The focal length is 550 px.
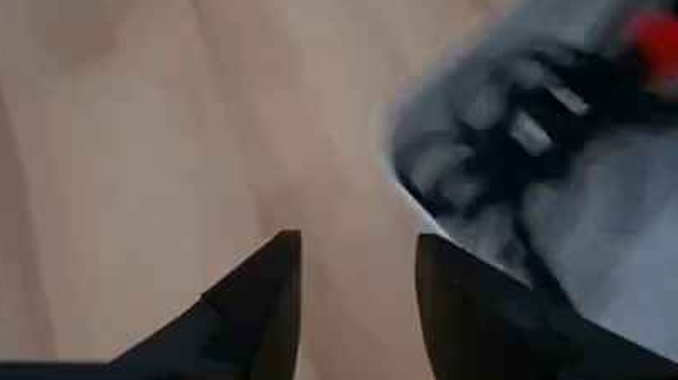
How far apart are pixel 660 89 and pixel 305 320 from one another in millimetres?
166

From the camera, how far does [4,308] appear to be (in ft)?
0.85

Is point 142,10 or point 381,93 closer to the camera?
point 381,93

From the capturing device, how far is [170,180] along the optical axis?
268 mm

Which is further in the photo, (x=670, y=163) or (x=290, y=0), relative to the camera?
(x=290, y=0)

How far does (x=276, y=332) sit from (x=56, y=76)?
0.909 feet

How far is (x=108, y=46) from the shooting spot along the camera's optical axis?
11.59 inches

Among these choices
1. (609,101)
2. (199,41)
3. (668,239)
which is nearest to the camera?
(609,101)

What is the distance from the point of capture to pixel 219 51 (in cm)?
28.5

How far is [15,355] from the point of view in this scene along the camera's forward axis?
252 mm

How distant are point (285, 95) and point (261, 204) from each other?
0.06 metres

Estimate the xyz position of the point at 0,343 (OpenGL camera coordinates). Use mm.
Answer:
(-161, -73, -255)

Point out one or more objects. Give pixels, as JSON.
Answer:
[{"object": "red tie", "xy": [660, 42]}]

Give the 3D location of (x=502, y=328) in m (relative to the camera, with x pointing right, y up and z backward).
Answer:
(0.021, -0.018, -0.071)

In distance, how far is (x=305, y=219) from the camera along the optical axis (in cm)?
25.6

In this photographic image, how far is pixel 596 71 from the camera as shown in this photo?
185 millimetres

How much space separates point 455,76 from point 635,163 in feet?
0.35

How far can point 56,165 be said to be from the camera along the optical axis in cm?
27.7
